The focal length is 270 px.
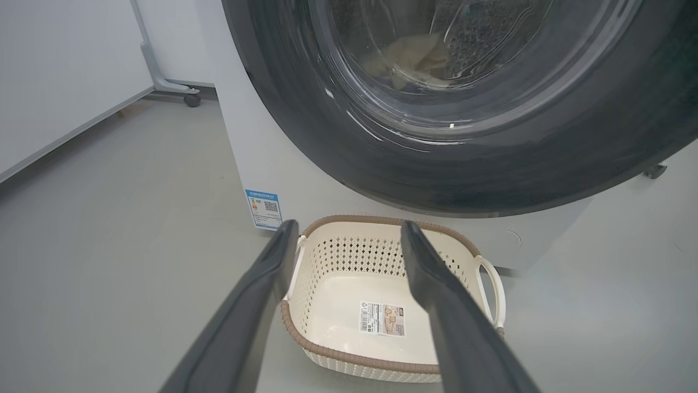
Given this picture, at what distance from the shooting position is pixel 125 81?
0.937 metres

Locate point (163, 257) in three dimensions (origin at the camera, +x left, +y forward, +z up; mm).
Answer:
(396, 567, -143)

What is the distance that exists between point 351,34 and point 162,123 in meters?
0.973

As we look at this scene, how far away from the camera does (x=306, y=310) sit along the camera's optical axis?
1.463ft

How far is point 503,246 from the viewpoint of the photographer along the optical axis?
0.489 metres

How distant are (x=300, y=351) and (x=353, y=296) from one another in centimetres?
13.0

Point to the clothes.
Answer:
[414,58]

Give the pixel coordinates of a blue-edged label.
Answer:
[264,208]

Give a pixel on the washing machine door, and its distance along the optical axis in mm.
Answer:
[306,136], 372 mm

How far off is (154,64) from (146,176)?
539mm

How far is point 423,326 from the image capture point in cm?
45.9

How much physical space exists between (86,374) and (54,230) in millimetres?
412

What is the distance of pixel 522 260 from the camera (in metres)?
0.505

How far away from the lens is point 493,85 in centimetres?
33.8

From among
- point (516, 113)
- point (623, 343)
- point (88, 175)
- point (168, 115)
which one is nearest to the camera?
point (516, 113)

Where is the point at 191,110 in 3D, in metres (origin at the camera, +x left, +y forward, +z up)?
(0.646, 1.089, 0.334)

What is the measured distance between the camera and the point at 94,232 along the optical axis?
23.99 inches

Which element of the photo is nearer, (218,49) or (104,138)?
(218,49)

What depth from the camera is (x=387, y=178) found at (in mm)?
386

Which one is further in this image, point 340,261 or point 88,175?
point 88,175
